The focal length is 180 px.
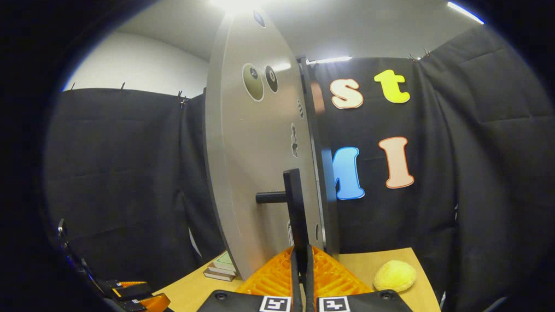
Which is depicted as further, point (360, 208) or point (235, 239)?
point (360, 208)

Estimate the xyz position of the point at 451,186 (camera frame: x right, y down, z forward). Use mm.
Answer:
(856, 136, 524)

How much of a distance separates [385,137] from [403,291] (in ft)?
2.829

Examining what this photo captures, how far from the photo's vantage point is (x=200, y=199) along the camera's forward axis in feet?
3.095

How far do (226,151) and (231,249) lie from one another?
0.261 ft

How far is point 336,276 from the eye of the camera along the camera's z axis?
76 mm

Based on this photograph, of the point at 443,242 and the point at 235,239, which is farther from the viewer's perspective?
the point at 443,242

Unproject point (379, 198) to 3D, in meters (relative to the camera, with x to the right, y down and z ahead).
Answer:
(0.530, 0.241, 0.768)

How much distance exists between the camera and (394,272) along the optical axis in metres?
0.367

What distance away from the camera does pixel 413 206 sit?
683mm

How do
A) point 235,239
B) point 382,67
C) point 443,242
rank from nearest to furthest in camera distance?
point 235,239 < point 443,242 < point 382,67

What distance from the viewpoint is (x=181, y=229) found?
93.2cm

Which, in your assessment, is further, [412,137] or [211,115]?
[412,137]

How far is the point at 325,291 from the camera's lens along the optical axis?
6.2 cm

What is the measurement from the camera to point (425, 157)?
697 mm

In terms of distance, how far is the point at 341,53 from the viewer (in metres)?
1.036

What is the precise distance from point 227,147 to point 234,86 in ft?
0.193

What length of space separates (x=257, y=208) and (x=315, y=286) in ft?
0.263

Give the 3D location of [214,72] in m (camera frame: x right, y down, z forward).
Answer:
(-0.052, -0.075, 0.116)

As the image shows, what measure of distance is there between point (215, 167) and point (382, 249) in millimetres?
1020

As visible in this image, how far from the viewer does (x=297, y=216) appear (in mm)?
116

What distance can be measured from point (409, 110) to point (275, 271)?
3.660 ft

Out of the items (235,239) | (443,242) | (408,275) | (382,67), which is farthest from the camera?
(382,67)
